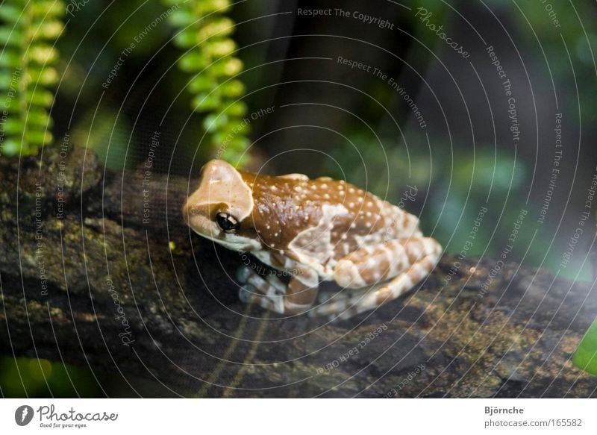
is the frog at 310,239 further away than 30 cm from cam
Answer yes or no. No
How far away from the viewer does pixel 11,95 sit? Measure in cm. 16.3 cm
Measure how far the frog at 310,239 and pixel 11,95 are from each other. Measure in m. 0.073 m
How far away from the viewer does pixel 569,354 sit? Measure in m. 0.187 m
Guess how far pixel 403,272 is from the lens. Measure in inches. 7.4 in
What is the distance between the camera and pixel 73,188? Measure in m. 0.167 m
